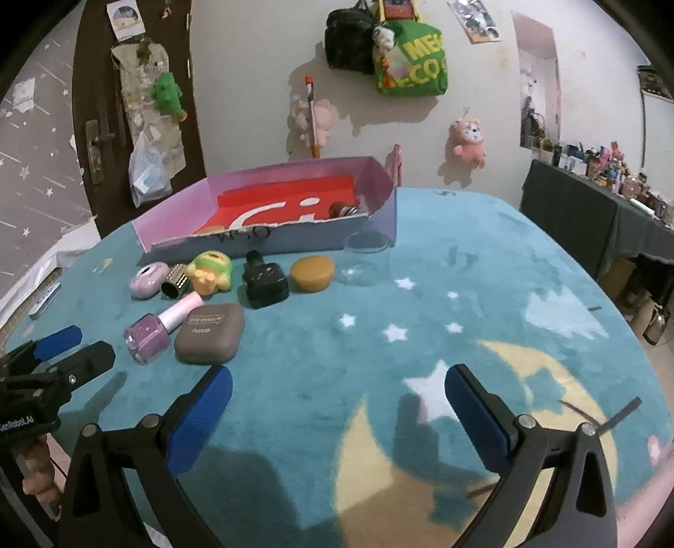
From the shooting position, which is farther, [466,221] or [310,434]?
[466,221]

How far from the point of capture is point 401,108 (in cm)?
97.1

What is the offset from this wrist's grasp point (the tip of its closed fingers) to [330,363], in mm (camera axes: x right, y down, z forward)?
(-5, 6, 24)

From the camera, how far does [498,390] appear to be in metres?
0.120

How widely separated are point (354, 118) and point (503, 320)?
1.215 metres

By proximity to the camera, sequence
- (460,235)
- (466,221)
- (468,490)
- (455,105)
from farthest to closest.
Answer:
1. (455,105)
2. (466,221)
3. (460,235)
4. (468,490)

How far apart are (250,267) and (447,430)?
204 mm

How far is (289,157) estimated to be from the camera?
1185mm

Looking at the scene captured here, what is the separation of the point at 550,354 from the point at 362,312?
144 millimetres

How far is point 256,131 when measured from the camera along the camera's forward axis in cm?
110.4

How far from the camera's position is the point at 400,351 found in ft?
0.508

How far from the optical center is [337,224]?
239 millimetres

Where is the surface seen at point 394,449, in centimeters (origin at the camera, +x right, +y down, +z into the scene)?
(2.7, 7.5, 10.5)

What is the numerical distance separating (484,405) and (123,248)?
56.4 centimetres

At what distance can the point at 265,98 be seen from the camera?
0.988 m

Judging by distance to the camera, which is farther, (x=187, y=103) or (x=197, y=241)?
(x=187, y=103)

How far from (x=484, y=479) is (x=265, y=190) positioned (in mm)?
472

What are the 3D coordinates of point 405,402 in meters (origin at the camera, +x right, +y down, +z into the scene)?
(0.036, 0.059, 0.126)

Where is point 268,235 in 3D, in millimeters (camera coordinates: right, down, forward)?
(-68, -57, 247)

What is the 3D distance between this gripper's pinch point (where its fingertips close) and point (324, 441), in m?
0.041

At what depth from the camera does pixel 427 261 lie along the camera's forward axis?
237 mm

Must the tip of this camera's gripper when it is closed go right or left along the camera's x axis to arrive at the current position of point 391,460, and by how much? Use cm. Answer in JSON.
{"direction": "right", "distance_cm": 2.4}

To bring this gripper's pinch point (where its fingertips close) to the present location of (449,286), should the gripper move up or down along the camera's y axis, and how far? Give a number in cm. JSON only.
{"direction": "up", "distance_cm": 4.1}

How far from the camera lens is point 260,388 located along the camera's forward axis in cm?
14.0

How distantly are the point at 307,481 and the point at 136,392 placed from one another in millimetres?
136

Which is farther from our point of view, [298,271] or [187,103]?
[187,103]

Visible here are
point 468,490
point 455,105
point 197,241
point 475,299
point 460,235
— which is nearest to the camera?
point 468,490
